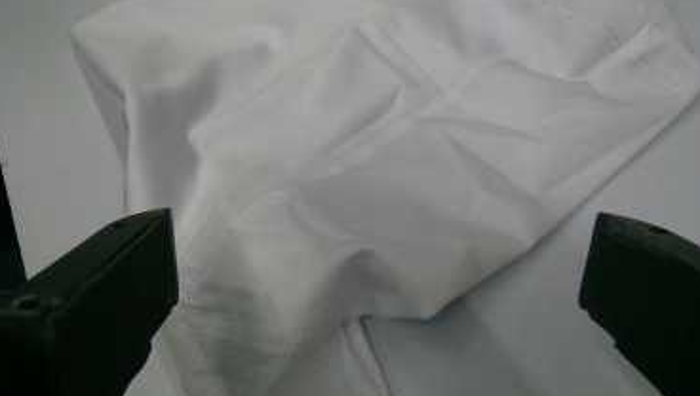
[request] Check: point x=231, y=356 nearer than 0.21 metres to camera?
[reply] Yes
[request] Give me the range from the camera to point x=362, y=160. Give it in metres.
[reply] 0.156 metres or so.
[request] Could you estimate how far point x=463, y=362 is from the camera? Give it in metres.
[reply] The depth is 0.119 metres.
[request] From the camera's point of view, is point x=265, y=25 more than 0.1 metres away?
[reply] Yes
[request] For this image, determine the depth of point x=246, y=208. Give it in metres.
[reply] It's 0.143 metres away.
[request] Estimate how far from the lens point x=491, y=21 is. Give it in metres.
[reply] 0.177 metres from the camera.
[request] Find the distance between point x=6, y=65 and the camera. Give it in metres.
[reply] Around 0.204 metres.
